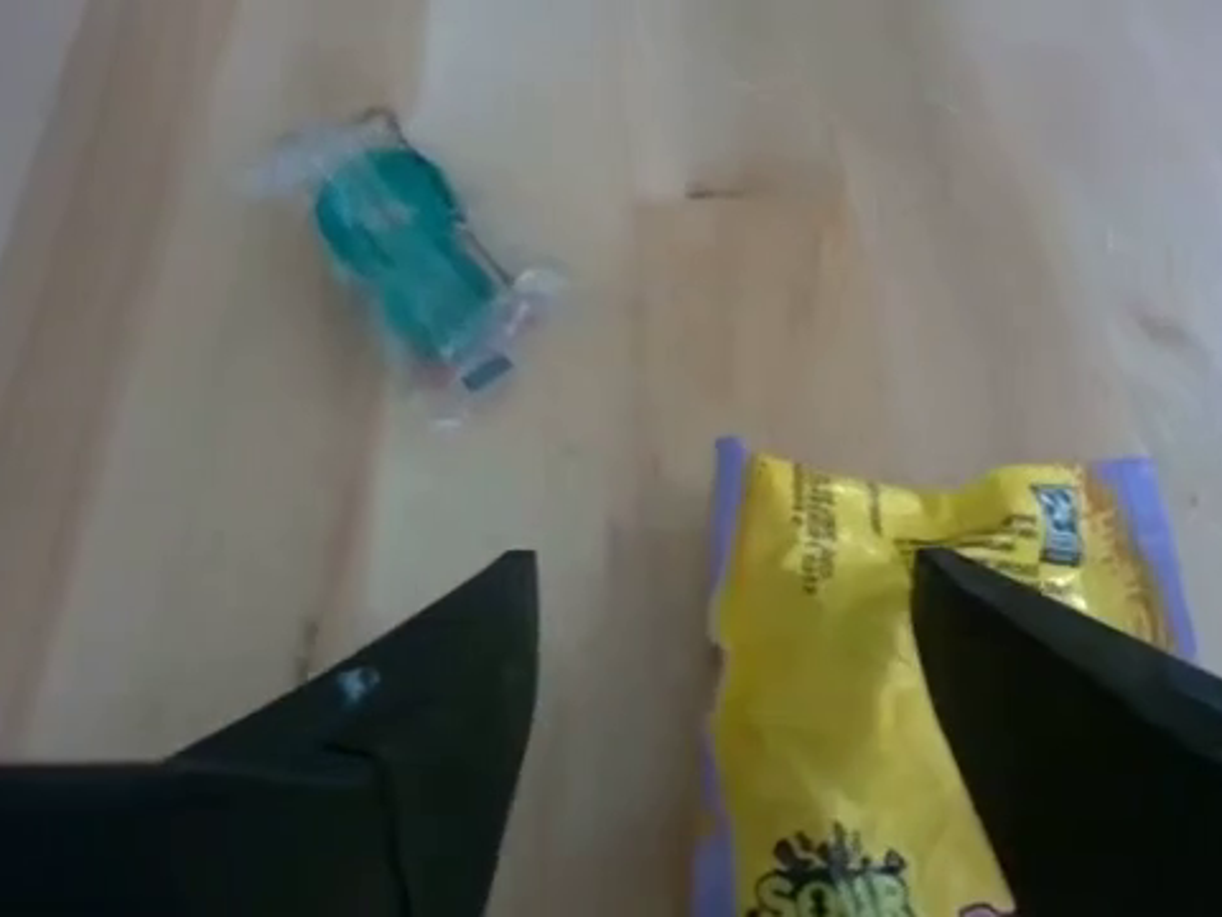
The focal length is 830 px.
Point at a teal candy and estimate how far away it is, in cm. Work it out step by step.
Location: (388, 217)
Opposite edges: (358, 283), (463, 227)
Span in the image = √((463 − 358)² + (283 − 227)²) = 119 px
Actual span ≈ 2.1 cm
Depth = focal length × actual span / span in the image = 830 × 2.1 / 119 = 14.6 cm
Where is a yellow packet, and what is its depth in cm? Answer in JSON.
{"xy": [841, 826], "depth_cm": 10.2}
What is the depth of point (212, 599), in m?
0.12
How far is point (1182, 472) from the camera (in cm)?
14.4
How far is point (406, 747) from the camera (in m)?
0.06
